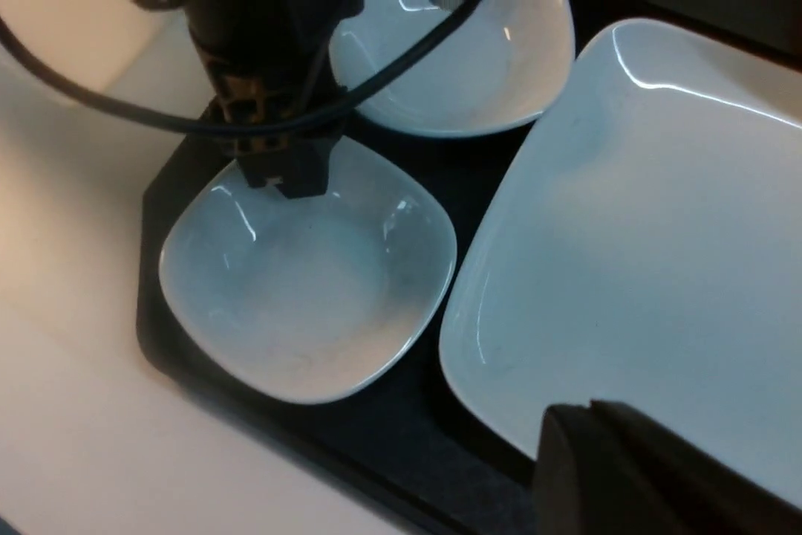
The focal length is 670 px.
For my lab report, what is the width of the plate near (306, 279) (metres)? 0.127 metres.
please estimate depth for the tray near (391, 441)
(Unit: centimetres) 30.6 centimetres.
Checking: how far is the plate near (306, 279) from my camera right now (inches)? 13.2 inches.
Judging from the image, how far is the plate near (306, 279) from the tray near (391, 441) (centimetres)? 8.8 centimetres.
